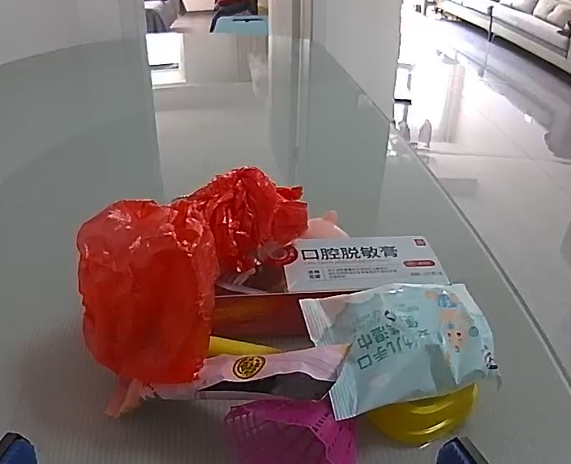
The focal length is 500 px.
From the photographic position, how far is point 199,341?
0.218m

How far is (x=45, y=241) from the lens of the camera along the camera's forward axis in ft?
1.291

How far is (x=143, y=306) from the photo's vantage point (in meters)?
0.217

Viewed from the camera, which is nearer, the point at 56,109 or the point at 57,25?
the point at 56,109

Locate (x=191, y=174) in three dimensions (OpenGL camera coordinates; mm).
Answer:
(-94, 59, -493)

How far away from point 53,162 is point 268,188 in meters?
0.357

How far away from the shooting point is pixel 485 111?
302.1 centimetres

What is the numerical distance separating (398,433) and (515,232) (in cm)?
180.6

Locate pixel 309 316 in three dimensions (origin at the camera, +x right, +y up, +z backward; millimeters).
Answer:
(13, -44, -259)

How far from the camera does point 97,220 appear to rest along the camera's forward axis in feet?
0.817

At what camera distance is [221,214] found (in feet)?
0.865

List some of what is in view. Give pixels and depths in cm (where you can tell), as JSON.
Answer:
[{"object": "yellow lid", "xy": [424, 414], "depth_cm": 23.3}, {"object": "crumpled red plastic bag", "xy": [148, 293], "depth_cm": 21.6}, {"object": "pale blue wipes packet", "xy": [408, 350], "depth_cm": 22.5}, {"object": "pink wrapper", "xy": [270, 370], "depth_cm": 21.4}, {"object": "pink mesh sleeve", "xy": [302, 455]}]

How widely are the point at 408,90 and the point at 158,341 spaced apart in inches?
130.40

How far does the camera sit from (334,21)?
7.192 ft

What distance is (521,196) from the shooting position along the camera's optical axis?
208.2cm

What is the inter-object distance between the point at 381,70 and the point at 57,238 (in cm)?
222.8

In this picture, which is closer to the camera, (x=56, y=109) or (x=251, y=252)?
(x=251, y=252)

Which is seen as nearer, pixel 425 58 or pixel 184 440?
pixel 184 440
